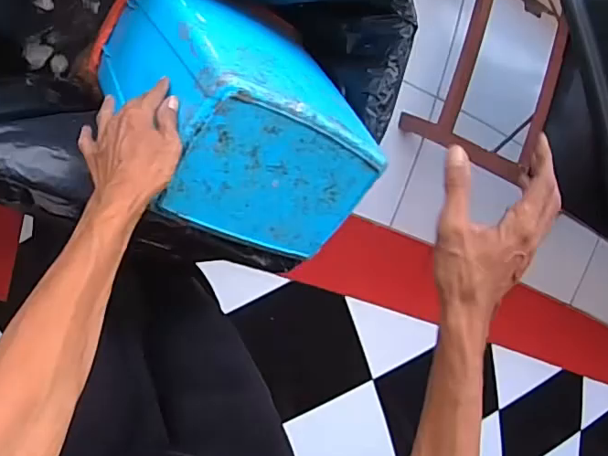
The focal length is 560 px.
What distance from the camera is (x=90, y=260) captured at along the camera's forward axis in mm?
384

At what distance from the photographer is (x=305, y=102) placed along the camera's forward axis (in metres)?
0.541

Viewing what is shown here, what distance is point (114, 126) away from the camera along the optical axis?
18.98 inches

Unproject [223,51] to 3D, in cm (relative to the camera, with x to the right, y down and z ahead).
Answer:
(-6.8, -17.0, 52.4)

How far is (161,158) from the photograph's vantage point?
47.6 cm

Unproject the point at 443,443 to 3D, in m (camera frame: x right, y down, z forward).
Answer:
(0.113, 0.150, 0.391)

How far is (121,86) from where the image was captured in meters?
0.653

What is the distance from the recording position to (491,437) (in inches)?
71.35

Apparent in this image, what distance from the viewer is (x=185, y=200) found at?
549 millimetres

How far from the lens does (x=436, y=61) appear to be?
132.5 cm

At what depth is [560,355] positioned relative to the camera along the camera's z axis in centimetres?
170.2
